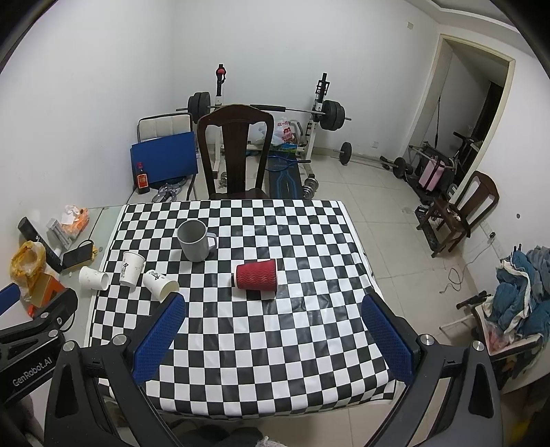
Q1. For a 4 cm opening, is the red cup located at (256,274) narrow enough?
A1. No.

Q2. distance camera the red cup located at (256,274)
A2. 0.511 m.

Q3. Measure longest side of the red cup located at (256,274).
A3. I make the red cup located at (256,274) about 0.106 m.

